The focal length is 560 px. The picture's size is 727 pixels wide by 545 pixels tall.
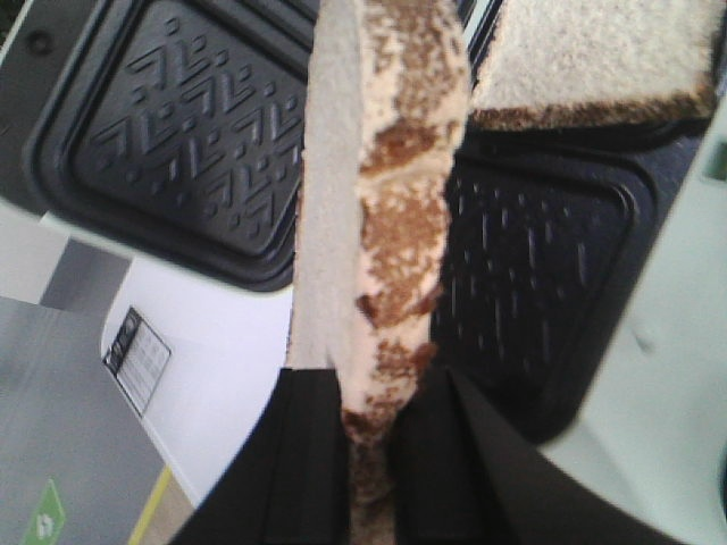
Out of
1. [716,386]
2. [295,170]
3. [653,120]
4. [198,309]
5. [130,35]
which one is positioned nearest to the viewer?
[716,386]

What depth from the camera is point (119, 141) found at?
25.5 centimetres

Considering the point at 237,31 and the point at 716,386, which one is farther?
the point at 237,31

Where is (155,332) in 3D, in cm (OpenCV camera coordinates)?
(-20.7, 7.3, 56.7)

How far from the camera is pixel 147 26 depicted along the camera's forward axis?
0.251 m

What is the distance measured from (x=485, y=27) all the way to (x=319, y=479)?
289 mm

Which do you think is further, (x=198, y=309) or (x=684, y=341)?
(x=198, y=309)

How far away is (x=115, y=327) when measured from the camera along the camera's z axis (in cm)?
63.5

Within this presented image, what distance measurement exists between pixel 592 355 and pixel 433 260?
15.7 cm

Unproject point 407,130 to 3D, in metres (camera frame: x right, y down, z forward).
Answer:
(0.006, -0.018, 0.076)

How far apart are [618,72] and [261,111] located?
0.165m

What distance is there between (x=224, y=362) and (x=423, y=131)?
16.73 inches

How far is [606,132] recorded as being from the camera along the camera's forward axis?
23.9 centimetres

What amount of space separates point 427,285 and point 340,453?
3.0 centimetres

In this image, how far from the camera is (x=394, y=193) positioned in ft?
0.258

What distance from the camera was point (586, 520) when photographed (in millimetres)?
69

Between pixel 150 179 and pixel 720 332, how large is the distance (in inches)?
9.44

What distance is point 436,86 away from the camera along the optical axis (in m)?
0.076

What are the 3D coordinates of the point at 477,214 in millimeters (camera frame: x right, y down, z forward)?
(58, -22, 275)

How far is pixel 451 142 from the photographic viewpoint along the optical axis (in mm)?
79

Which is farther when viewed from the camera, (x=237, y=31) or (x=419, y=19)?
(x=237, y=31)

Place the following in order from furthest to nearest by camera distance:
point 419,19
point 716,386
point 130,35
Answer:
point 130,35 > point 716,386 > point 419,19

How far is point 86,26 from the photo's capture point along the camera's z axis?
24.1 centimetres
